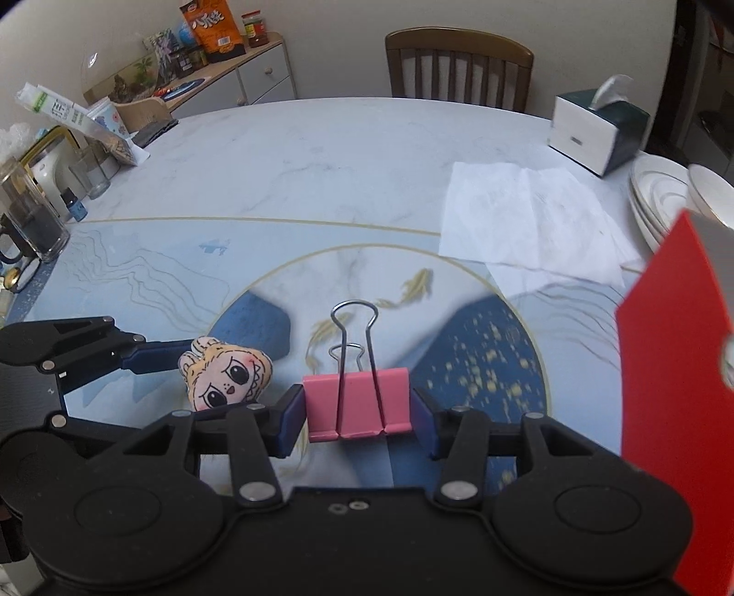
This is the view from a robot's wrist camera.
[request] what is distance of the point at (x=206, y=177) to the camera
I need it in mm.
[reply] 389 mm
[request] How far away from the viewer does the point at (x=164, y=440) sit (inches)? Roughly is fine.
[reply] 3 in
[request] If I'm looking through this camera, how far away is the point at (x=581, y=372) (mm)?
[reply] 196 mm
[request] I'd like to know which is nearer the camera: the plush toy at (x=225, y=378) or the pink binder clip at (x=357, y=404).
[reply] the pink binder clip
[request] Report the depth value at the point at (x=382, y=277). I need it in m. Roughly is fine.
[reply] 0.26 m
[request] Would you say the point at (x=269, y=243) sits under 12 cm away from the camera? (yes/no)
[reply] no
